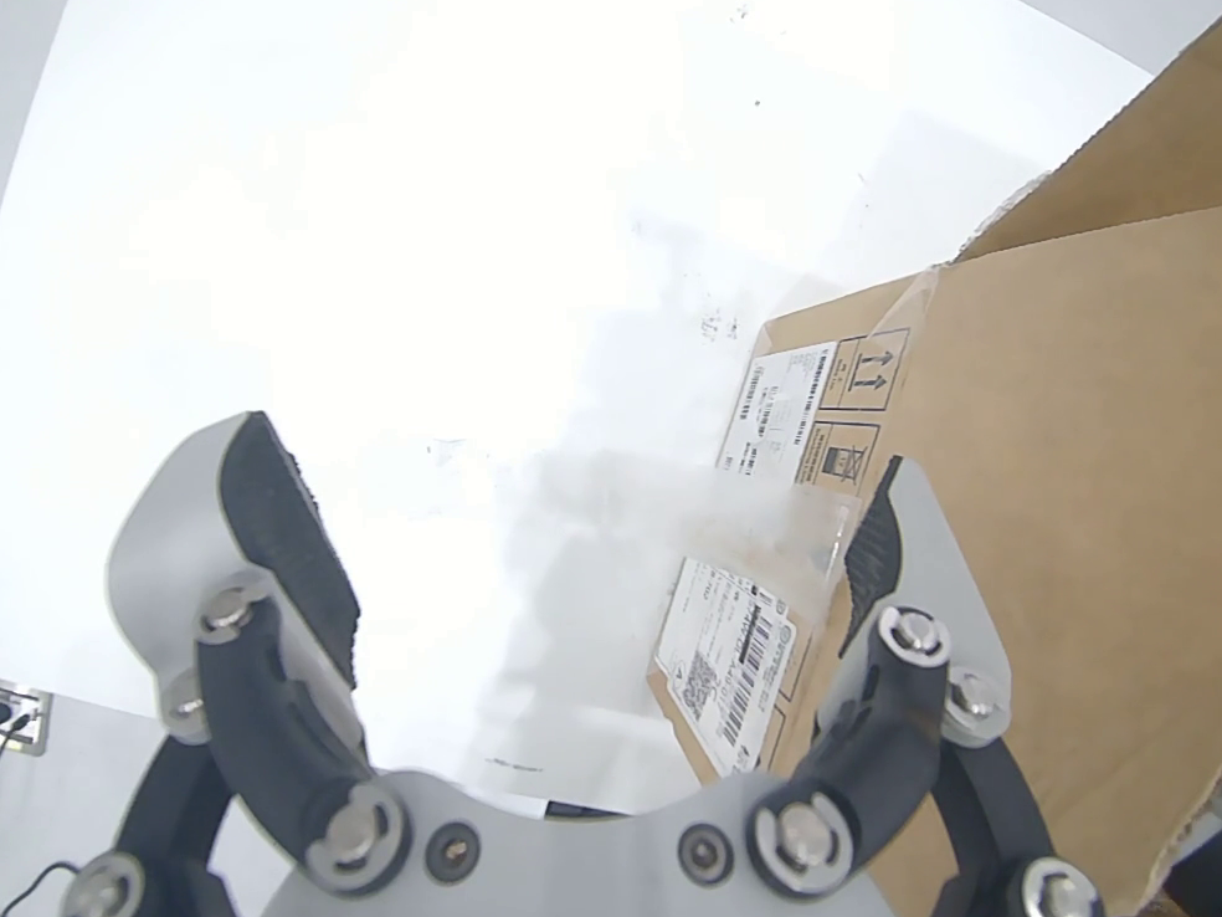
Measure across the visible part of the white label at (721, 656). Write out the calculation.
Actual size ≈ 7.8 cm
Endpoints: (698, 735), (744, 581)
Size in pixels = √((744 - 698)² + (735 - 581)²) = 161 px
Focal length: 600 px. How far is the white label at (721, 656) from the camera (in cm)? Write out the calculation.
Depth = focal length × actual size / size in pixels = 600 × 7.8 / 161 = 29.1 cm
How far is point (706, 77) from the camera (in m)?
0.351
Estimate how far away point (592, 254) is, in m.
0.350
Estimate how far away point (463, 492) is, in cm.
35.0
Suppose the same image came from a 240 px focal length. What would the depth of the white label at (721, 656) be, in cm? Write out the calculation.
Depth = focal length × actual size / size in pixels = 240 × 7.8 / 161 = 11.6 cm
